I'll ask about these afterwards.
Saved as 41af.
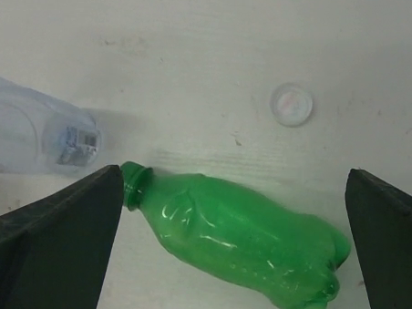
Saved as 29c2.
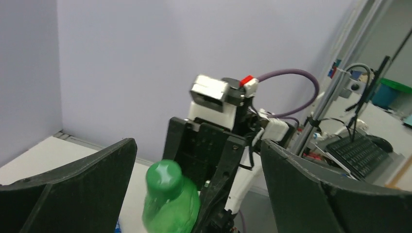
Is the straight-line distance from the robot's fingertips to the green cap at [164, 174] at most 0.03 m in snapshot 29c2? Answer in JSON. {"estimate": false}
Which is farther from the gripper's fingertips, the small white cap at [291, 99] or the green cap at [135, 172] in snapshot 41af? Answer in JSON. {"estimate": "small white cap"}
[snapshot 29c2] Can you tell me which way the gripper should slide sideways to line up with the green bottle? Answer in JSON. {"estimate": "left"}
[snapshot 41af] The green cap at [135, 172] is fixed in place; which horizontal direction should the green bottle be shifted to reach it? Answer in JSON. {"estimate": "left"}
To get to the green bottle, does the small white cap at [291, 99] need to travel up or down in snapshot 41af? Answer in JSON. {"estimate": "down"}
